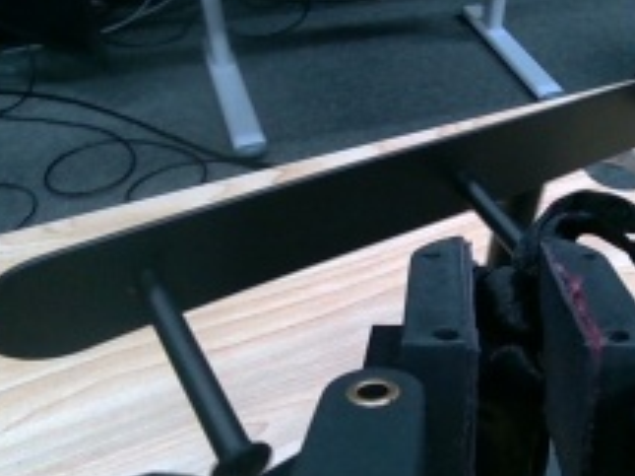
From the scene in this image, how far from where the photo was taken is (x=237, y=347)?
1.102 ft

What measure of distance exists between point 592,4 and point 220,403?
216.1 cm

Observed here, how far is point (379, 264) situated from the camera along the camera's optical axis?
367 mm

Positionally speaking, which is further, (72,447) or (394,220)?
(72,447)

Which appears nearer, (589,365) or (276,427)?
(589,365)

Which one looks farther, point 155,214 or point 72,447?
point 155,214

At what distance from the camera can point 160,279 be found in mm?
116

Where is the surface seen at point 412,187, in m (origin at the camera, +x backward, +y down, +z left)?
(-0.131, -0.010, -0.020)

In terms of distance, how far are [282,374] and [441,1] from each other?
1.842 m

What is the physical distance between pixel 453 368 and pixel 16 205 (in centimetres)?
147.3

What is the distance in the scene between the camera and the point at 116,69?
174.8 centimetres

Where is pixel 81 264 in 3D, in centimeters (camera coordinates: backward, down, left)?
(-10.9, 0.4, 3.6)

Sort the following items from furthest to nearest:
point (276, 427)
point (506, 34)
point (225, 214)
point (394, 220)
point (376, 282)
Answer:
1. point (506, 34)
2. point (376, 282)
3. point (276, 427)
4. point (394, 220)
5. point (225, 214)

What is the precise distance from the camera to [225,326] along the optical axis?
13.60 inches

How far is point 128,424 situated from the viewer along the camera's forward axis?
0.311 m

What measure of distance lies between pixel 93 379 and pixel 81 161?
49.60 inches

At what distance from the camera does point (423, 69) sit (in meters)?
1.683

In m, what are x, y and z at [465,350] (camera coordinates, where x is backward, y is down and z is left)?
(-0.075, 0.014, -0.018)

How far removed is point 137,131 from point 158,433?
1343mm

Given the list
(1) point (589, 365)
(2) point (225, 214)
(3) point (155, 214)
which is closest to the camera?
(1) point (589, 365)

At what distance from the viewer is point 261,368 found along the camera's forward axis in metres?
0.326

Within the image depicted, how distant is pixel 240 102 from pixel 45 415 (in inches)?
51.01

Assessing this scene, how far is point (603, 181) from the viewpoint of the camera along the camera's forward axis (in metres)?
0.402
